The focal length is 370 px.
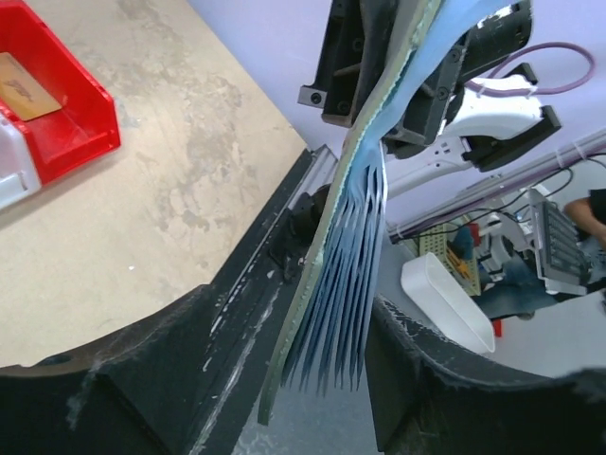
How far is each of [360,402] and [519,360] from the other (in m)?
2.665

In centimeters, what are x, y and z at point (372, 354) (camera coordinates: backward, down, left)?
(-12.1, 4.1, -2.1)

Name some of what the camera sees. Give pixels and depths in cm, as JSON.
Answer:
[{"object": "orange-gold card", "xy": [21, 85], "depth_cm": 45.1}]

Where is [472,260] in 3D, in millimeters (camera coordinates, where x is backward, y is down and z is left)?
(-1114, 89, -499)

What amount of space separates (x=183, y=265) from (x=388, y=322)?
18.44 inches

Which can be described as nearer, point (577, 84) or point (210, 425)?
point (210, 425)

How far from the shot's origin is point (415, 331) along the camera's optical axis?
95mm

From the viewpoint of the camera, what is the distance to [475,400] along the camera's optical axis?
0.051 m

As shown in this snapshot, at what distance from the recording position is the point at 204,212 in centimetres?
58.7

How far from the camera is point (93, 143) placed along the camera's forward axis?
451 mm

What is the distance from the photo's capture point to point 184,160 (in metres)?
0.598

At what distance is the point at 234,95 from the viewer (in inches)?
29.76

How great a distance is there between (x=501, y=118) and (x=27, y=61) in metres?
0.569

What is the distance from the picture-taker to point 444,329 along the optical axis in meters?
0.969

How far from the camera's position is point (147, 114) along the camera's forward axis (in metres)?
0.580

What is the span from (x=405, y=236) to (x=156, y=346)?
0.944 metres

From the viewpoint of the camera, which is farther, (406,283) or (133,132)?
(406,283)

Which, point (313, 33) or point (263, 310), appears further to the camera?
point (313, 33)
